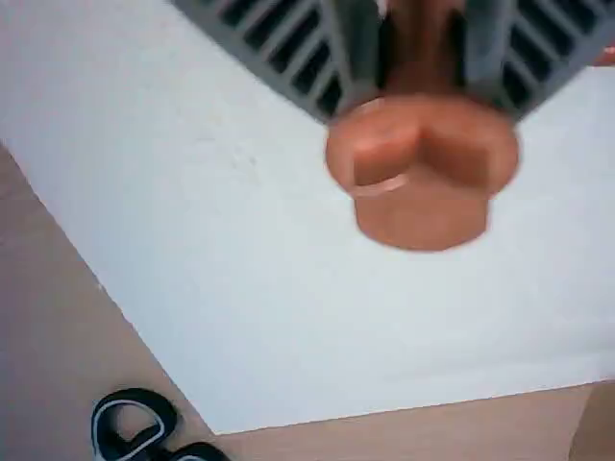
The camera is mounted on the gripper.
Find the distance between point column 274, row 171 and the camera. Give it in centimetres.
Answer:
Approximately 20.9 cm.
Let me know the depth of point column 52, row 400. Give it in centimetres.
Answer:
Approximately 21.0 cm.
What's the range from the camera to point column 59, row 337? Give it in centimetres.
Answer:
Approximately 22.4 cm.
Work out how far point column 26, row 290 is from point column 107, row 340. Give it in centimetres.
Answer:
Approximately 4.8 cm.
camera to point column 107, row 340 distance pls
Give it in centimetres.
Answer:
Approximately 23.3 cm.
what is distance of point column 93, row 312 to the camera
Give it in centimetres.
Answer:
Approximately 23.6 cm.
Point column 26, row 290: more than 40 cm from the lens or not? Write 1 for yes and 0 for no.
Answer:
0
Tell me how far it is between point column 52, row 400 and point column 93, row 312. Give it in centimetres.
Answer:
Approximately 4.6 cm.
